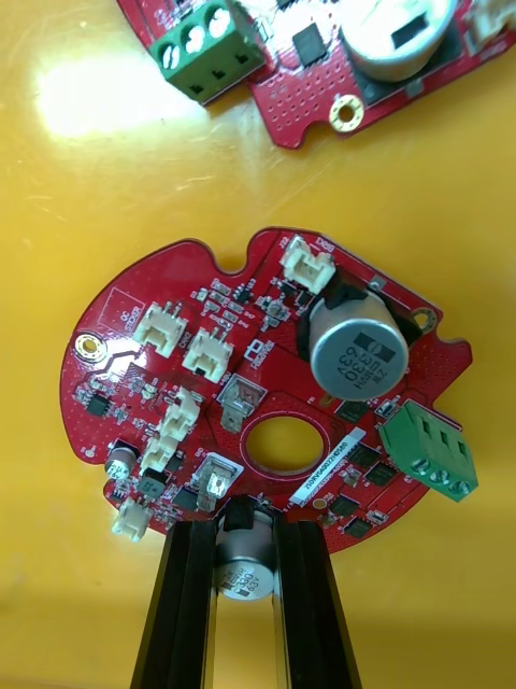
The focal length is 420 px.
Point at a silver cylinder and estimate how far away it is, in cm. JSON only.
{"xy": [357, 350], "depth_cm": 7.4}
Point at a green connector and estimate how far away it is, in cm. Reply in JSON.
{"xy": [416, 441], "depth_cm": 8.5}
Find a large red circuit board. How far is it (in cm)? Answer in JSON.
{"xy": [273, 360], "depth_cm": 9.2}
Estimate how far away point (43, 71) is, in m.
0.091
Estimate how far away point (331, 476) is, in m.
0.103
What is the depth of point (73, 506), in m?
0.125
